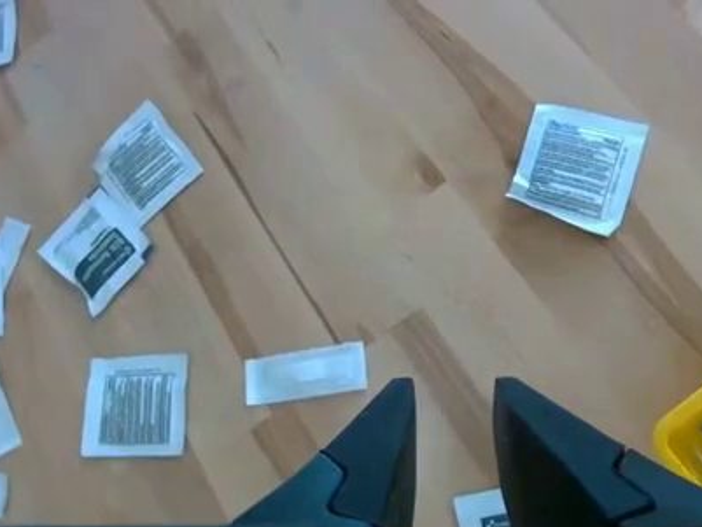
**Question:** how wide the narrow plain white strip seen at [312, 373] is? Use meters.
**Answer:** 0.02 meters

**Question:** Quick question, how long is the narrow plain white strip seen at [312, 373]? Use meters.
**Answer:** 0.06 meters

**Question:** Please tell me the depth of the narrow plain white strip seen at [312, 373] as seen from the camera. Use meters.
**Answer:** 0.27 meters

